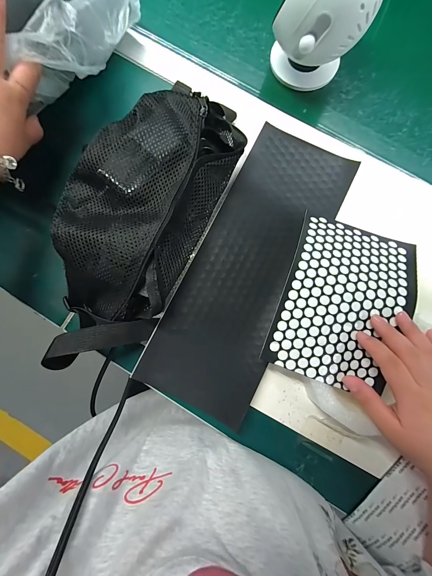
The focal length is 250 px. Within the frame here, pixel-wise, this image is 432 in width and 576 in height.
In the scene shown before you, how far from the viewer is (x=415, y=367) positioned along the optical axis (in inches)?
8.92

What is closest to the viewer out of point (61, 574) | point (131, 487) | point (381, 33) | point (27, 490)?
point (61, 574)

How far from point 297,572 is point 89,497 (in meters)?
0.162

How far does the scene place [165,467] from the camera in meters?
0.231

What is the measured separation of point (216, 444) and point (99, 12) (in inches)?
18.58

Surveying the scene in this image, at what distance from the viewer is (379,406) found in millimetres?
237

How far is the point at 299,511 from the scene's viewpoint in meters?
0.225

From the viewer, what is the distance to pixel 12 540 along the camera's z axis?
6.16 inches

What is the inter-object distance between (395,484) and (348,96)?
0.486 meters

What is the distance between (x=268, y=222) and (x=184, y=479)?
11.10 inches

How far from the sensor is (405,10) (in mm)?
364

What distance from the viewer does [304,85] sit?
1.130 feet

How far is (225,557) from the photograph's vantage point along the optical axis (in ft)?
0.590

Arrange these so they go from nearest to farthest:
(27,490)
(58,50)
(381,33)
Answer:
(27,490), (58,50), (381,33)

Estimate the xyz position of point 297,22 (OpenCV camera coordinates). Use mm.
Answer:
(86, -280, 261)

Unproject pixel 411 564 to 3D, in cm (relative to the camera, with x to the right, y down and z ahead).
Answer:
(20.9, 29.6, 26.6)

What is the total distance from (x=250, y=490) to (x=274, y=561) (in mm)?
48

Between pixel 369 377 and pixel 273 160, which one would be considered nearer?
pixel 369 377

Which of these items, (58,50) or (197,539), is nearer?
(197,539)

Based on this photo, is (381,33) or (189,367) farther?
(381,33)

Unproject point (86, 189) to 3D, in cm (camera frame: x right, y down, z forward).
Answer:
(-14.5, -11.0, 27.7)

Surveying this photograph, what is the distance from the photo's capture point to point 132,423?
29.1 centimetres

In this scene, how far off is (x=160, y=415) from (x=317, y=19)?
48.5 centimetres
